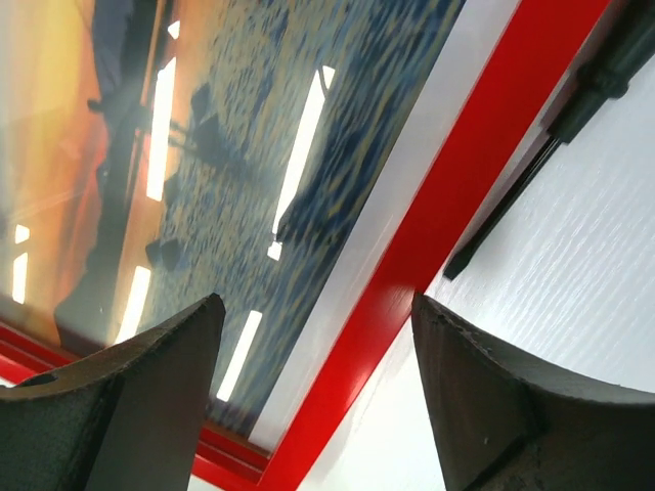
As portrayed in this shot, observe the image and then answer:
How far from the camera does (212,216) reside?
7.14 inches

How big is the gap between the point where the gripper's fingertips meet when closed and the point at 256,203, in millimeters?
54

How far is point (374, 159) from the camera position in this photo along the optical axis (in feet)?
0.510

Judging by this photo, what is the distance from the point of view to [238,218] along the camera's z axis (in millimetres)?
179

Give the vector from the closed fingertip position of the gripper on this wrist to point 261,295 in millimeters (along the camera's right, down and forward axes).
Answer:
(-28, 2, 45)

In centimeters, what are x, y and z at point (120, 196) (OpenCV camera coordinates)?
(-9.8, -2.5, 18.8)

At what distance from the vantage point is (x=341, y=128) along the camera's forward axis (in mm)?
153

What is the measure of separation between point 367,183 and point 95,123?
0.122m

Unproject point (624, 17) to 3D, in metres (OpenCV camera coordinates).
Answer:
(0.087, -0.067, 0.116)

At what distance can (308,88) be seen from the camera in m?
0.149

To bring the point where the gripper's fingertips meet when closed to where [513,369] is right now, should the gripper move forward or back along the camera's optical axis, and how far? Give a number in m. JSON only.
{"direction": "back", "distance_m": 0.069}

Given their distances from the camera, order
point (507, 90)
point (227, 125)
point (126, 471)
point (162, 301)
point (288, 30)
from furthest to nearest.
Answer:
point (162, 301) → point (227, 125) → point (288, 30) → point (507, 90) → point (126, 471)

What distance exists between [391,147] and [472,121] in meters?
0.034

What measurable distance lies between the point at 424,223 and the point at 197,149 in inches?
3.91

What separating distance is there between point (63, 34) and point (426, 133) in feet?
0.495

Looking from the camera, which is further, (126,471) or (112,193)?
(112,193)

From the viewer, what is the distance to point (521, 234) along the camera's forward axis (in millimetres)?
157

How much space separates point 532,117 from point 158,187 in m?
0.152

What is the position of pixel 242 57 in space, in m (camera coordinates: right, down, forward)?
(-0.032, -0.072, 0.150)

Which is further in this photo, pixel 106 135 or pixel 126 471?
pixel 106 135

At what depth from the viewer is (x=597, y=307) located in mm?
163

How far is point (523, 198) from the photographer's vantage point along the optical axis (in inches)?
5.97

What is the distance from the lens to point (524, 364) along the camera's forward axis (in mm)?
84

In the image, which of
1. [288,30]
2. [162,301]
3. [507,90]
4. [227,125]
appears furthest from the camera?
[162,301]

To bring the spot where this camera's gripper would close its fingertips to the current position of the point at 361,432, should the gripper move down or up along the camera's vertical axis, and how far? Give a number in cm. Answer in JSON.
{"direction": "down", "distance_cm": 8.1}

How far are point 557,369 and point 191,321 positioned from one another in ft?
0.302

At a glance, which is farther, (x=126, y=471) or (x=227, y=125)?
(x=227, y=125)
